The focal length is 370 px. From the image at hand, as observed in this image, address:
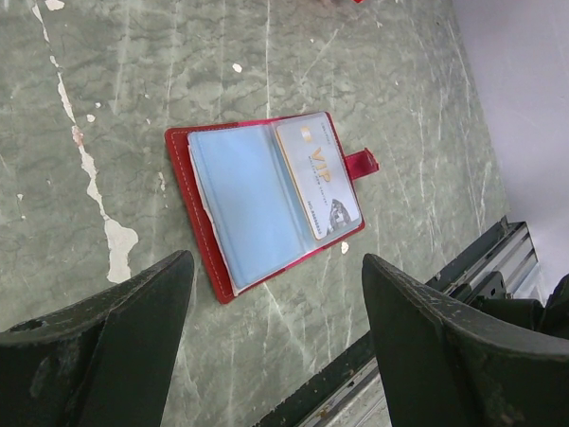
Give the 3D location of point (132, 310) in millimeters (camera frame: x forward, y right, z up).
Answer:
(92, -38, -24)

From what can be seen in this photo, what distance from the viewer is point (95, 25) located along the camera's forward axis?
199 millimetres

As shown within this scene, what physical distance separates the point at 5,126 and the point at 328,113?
0.223 metres

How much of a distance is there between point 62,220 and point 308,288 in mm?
164

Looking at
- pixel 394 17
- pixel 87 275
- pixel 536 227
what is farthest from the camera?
pixel 536 227

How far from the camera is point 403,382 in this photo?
0.101m

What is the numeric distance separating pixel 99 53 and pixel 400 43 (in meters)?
0.355

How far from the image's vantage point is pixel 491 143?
0.592 meters

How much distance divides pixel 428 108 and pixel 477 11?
25.6 cm

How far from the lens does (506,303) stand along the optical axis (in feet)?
1.308

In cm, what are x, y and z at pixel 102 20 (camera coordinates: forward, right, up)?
(20.2, -10.0, 10.6)

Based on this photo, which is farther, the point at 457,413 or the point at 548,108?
the point at 548,108

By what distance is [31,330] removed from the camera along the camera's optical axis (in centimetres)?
7.3

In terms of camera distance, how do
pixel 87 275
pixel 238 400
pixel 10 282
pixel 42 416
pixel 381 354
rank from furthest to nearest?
pixel 238 400
pixel 87 275
pixel 10 282
pixel 381 354
pixel 42 416

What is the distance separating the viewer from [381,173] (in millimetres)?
358

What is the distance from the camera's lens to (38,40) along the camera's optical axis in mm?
179

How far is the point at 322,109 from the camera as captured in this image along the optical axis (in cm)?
31.6

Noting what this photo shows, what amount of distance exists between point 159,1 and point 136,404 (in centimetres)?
22.8

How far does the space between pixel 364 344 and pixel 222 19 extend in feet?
0.935

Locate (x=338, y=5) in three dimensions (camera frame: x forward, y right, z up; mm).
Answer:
(362, 53, 203)

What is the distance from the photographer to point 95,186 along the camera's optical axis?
18.4 cm

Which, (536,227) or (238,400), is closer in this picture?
(238,400)

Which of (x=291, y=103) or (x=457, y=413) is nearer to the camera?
(x=457, y=413)
